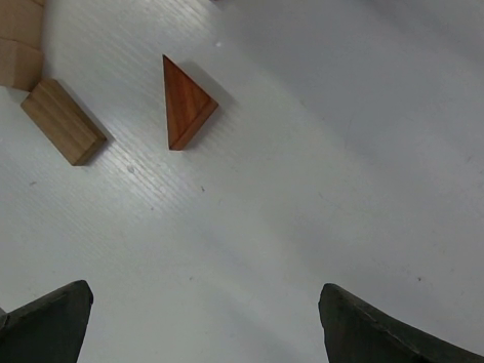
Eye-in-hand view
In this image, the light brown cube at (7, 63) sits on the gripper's left.
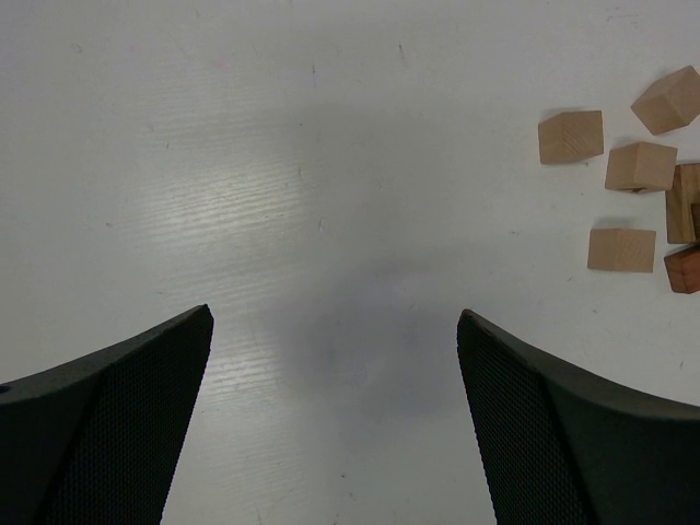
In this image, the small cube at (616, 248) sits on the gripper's right.
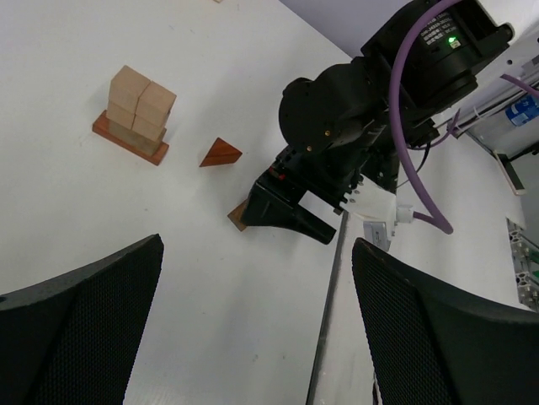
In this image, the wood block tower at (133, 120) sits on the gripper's left.
